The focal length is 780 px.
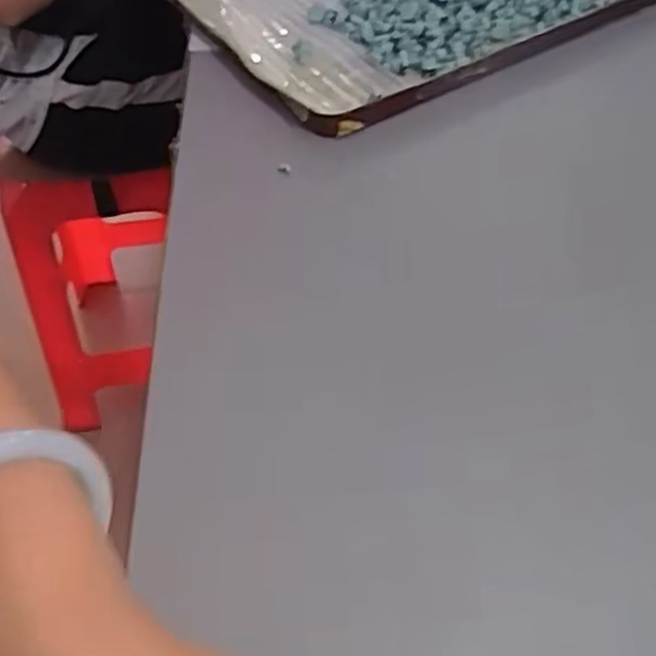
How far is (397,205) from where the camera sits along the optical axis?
457mm

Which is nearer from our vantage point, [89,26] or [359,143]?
[359,143]

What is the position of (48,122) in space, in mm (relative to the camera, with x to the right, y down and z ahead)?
(-324, -239, 877)

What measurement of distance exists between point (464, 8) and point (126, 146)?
565 millimetres

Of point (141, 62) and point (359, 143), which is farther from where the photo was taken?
point (141, 62)

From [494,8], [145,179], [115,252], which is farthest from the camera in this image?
[115,252]

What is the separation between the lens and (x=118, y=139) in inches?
35.85

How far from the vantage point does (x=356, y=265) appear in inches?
19.49

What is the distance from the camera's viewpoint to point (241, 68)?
45.9 centimetres

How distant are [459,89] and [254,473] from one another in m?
0.304

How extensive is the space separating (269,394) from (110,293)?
983 mm

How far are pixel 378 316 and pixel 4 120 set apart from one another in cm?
59.5

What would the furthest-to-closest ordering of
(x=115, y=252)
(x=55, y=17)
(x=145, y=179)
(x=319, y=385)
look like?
1. (x=115, y=252)
2. (x=145, y=179)
3. (x=55, y=17)
4. (x=319, y=385)

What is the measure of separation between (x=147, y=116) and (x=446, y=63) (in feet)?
1.705

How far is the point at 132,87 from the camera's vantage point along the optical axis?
84.0 cm

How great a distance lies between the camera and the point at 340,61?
45.6 centimetres

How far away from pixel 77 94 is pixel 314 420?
19.80 inches

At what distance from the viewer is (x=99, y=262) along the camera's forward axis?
4.650ft

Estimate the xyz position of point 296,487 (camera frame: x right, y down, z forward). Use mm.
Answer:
(-23, 116, 571)

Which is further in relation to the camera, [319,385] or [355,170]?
[319,385]

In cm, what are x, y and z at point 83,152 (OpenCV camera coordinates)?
(-30.2, -21.7, 93.7)

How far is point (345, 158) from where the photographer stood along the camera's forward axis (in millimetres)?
428

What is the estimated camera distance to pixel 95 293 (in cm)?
144.3
